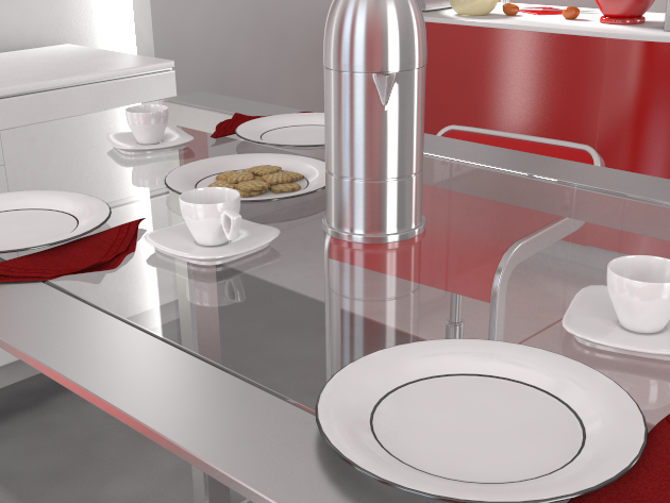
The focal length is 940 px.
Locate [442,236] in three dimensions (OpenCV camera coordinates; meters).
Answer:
(0.11, -0.02, 1.00)

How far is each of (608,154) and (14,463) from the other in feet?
7.44

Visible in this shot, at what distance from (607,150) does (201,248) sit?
2738 mm

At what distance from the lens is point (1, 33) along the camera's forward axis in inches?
126

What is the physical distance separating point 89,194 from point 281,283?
39 cm

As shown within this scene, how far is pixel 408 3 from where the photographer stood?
36.4 inches

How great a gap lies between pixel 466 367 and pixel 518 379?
4 cm

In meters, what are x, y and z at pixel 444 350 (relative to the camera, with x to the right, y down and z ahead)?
(0.08, 0.08, 0.72)

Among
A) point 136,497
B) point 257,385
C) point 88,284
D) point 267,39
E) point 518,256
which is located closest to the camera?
point 257,385

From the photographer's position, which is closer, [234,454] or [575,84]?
[234,454]

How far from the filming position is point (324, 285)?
2.87ft

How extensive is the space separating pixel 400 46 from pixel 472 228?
22 cm

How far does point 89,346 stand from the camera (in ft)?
2.49

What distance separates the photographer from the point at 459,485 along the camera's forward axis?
0.55 meters

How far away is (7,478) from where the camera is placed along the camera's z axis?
2326 mm

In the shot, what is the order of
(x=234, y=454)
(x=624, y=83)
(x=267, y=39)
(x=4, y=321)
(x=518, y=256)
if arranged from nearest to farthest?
(x=234, y=454) < (x=4, y=321) < (x=518, y=256) < (x=624, y=83) < (x=267, y=39)

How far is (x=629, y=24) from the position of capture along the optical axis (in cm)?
348

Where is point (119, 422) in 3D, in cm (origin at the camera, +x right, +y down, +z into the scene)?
(-60, 47, 258)

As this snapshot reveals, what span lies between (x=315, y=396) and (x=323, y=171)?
1.82ft

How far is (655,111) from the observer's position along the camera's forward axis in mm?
3282

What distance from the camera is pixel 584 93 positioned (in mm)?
3432

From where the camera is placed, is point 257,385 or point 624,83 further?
point 624,83

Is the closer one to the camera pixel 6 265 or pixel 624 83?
pixel 6 265
